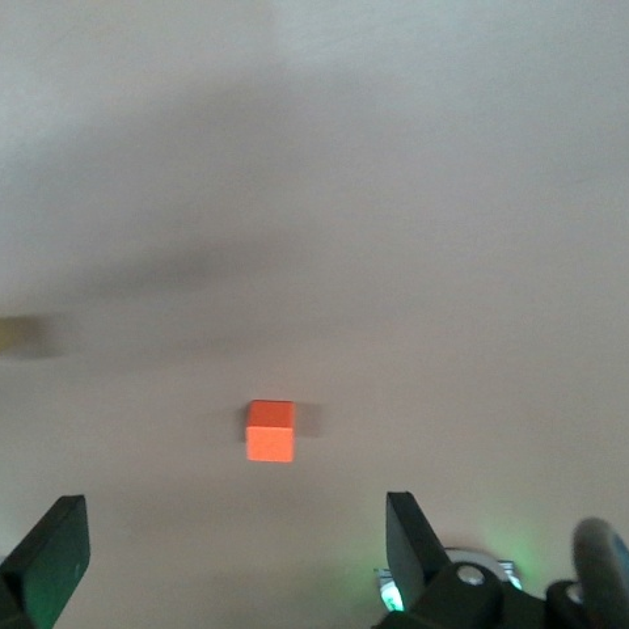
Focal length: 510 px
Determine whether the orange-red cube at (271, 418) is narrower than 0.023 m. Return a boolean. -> false
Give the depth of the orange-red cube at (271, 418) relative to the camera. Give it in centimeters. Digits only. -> 57.4
